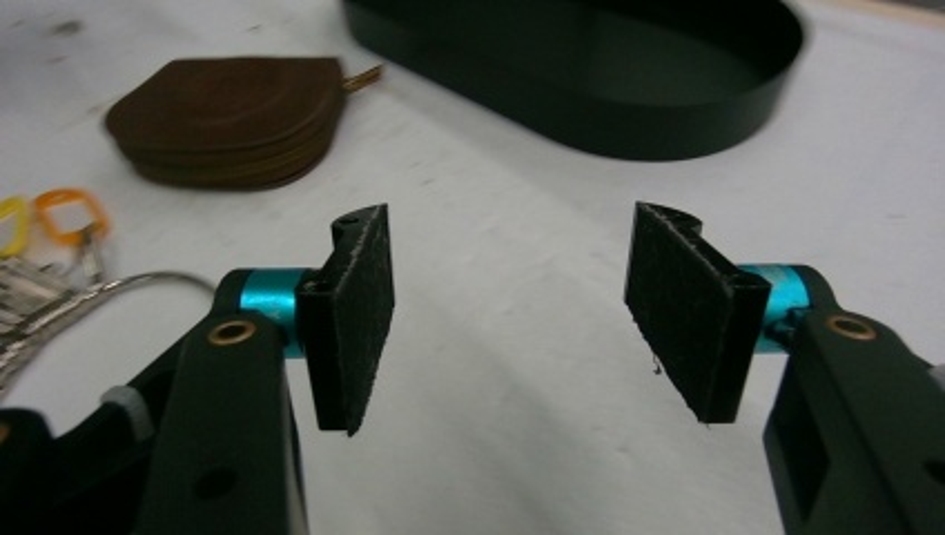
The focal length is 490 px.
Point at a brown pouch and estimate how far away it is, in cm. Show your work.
Pixel: (223, 125)
Opposite edges: (105, 123), (335, 123)
Apparent span = 335 - 105 = 230 px
Actual span ≈ 10.6 cm
Depth = focal length × actual span / apparent span = 490 × 10.6 / 230 = 22.6 cm
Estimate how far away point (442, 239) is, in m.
0.200
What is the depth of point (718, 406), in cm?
7.8
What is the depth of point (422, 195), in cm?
21.9
